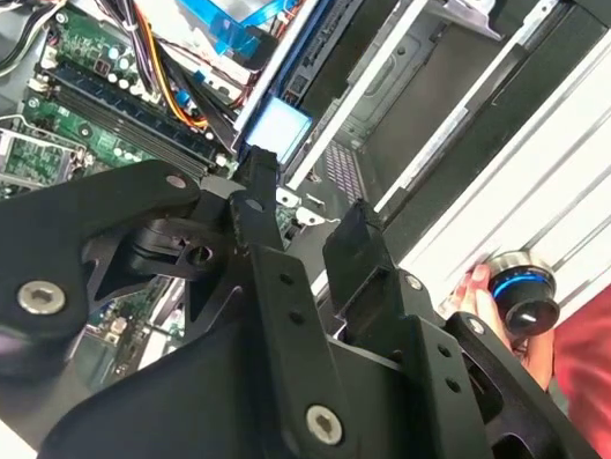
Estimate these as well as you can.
### What's the camera depth reading for the point at (285, 106) in inches?
8.3

### What's the camera depth reading for the point at (285, 39) in inches?
8.1

### What's the camera depth reading for the point at (61, 67) in inches?
12.7

### What's the camera depth reading for the point at (528, 323) in inches?
16.5

### What's the camera depth reading for the point at (440, 190) in inches?
8.4

### What's the camera depth reading for the point at (228, 337) in inches?
3.1

### For this image, determine the depth of the point at (590, 346). [inches]
21.5

